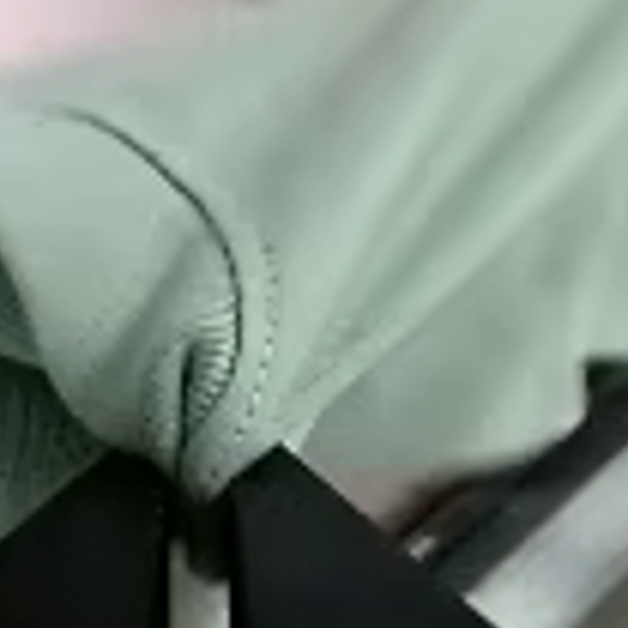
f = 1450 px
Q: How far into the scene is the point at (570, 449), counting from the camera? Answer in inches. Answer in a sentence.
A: The point at (570, 449) appears at a camera distance of 23.2in.
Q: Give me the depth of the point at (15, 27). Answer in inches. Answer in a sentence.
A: The point at (15, 27) appears at a camera distance of 18.2in.
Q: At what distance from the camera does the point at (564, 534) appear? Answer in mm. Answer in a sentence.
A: In camera coordinates, the point at (564, 534) has a depth of 583mm.
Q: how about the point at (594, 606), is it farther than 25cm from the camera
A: yes
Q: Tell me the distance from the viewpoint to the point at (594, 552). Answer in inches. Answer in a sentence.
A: From where the picture was taken, the point at (594, 552) is about 23.3in away.
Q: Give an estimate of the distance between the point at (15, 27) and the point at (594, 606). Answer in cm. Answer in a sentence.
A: Going straight from the point at (15, 27) to the point at (594, 606) covers 32.1cm.
